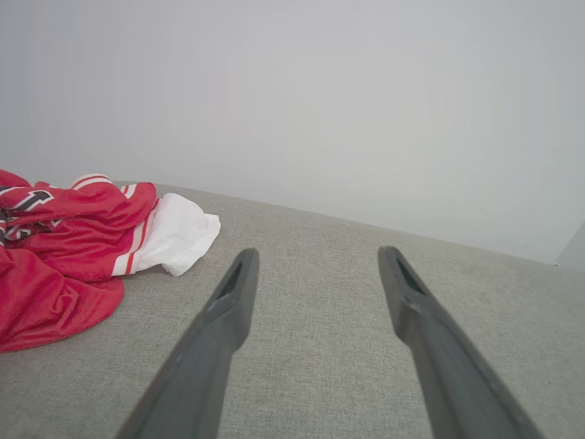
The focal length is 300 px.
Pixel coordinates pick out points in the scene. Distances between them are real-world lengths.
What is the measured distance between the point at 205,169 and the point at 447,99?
0.487 meters

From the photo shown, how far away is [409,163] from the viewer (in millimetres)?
597

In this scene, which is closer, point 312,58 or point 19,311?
point 19,311

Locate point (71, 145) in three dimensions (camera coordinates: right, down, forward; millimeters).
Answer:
(-428, -144, 609)

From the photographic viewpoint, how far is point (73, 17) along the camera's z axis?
0.498 m

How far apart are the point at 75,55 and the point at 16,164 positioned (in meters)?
0.271

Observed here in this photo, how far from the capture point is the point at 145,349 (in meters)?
0.235

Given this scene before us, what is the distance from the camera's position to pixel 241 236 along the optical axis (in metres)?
0.379

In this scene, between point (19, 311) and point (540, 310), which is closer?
point (19, 311)

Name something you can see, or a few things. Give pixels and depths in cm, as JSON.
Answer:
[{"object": "garment", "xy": [23, 256], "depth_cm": 22.5}]

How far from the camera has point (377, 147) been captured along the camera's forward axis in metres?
0.582

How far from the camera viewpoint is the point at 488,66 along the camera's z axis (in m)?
0.499

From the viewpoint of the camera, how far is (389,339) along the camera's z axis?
10.50 inches

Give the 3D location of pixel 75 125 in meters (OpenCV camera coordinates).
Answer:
(-0.408, -0.178, 0.589)

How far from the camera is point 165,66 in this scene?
1.729 feet

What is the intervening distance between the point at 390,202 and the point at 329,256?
13.20 inches

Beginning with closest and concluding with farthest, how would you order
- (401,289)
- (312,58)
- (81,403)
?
(401,289)
(81,403)
(312,58)

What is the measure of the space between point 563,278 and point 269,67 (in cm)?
57.7
